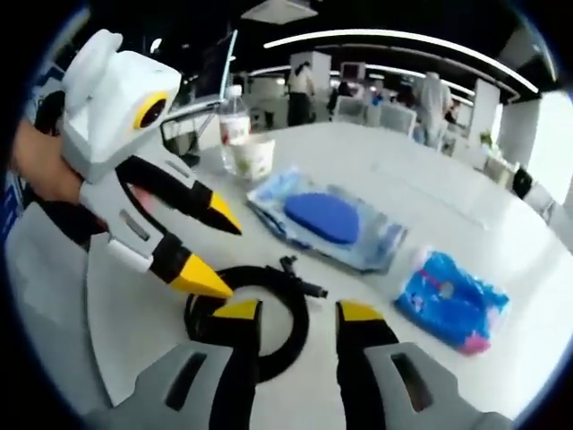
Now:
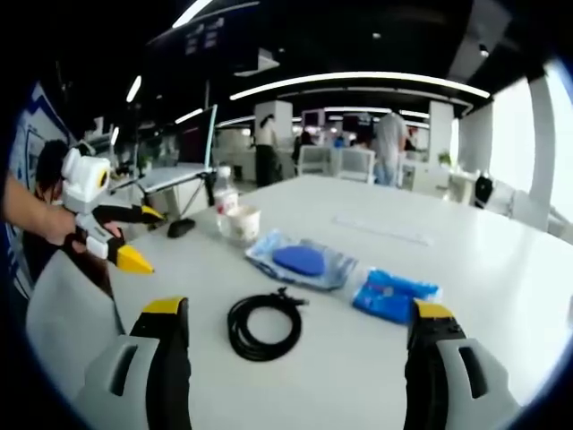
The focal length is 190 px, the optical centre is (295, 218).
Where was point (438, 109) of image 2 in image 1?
[484, 89]
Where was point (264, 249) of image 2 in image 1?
[274, 193]
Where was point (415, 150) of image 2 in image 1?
[456, 124]
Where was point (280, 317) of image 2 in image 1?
[277, 310]
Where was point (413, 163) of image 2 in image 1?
[454, 135]
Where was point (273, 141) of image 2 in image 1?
[308, 89]
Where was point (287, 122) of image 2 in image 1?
[325, 74]
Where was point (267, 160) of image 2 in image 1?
[300, 108]
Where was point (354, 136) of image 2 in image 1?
[394, 94]
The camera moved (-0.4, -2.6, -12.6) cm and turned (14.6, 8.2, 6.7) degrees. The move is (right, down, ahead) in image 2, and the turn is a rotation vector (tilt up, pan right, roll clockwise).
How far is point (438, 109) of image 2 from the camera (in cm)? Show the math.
Match in image 1: (484, 89)
Lens distortion: too large to triangulate
Depth ≈ 349.7 cm
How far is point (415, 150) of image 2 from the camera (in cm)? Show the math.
Match in image 1: (456, 124)
Lens distortion: too large to triangulate
Depth ≈ 429.7 cm
